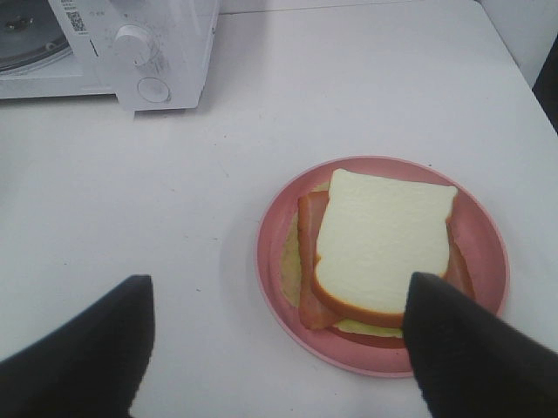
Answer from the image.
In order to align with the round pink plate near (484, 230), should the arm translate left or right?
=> right
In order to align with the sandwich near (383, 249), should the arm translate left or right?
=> right
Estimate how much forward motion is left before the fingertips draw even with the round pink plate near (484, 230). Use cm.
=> roughly 24.1 cm
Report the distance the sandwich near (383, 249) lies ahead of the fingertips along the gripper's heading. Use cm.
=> roughly 20.1 cm
